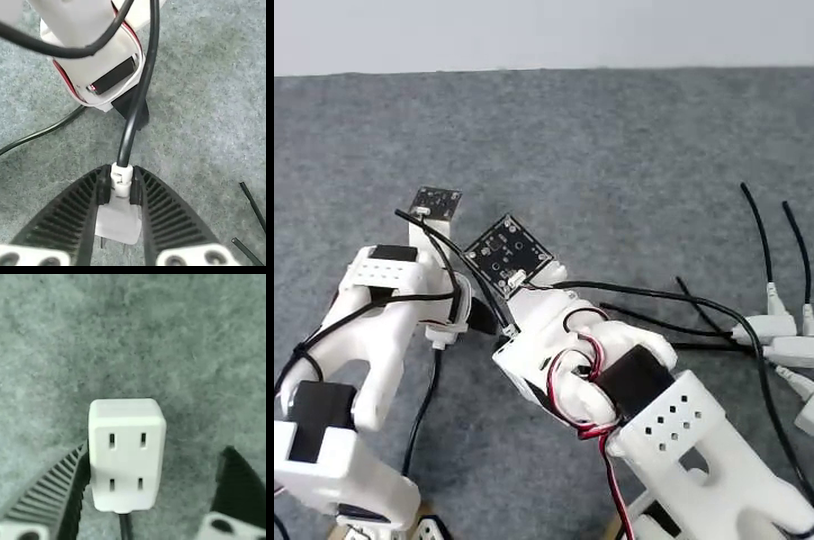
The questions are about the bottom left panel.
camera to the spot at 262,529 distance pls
0.073 m

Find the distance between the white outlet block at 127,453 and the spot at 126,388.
0.027 m

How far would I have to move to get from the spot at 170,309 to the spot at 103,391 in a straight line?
0.040 m

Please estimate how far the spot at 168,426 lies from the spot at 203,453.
0.021 m

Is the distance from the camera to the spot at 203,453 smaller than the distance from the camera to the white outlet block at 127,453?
no

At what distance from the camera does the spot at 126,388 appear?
0.102 m

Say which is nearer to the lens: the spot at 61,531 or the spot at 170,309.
the spot at 61,531

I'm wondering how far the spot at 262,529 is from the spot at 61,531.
0.056 m

